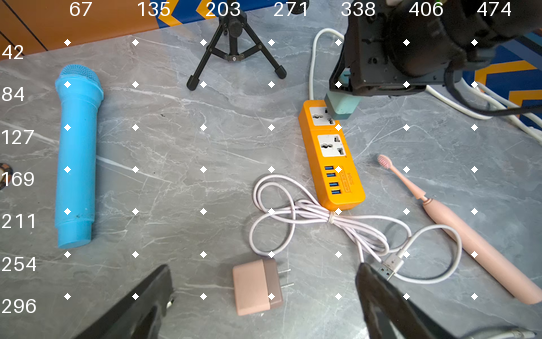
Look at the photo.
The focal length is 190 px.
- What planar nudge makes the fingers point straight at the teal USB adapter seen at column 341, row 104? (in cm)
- 9.7 cm right, then 4.5 cm up
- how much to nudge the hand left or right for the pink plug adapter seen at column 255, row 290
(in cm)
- 1.0 cm left
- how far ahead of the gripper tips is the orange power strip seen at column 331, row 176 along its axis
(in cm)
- 15.1 cm
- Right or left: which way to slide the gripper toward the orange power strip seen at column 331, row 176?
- right
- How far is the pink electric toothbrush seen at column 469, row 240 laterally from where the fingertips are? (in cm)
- 25.7 cm right
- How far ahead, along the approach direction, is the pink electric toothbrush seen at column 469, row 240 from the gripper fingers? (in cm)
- 11.0 cm
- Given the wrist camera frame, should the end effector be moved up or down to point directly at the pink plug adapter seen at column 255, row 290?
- down
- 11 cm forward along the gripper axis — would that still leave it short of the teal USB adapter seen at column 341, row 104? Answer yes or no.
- yes
